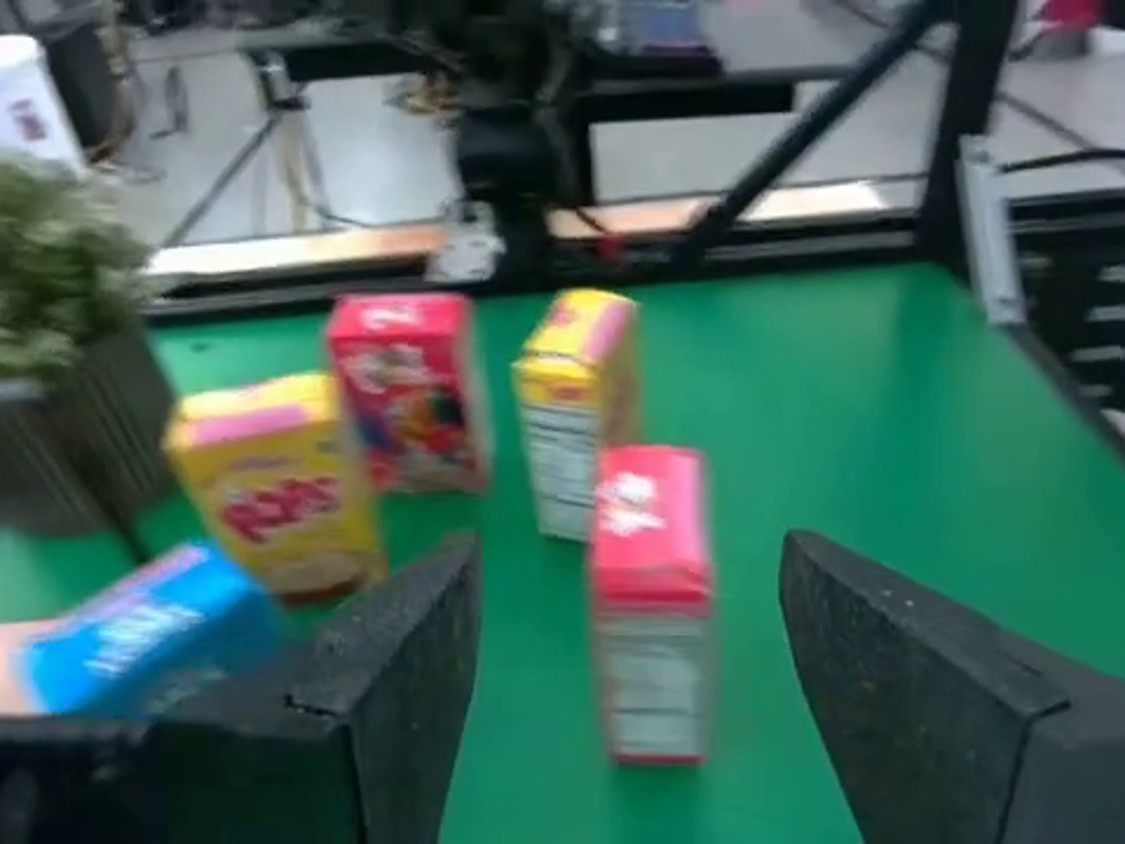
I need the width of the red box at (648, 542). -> 4.1 centimeters
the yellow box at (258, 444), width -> 7.9 centimeters
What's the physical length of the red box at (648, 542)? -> 13.7 centimeters
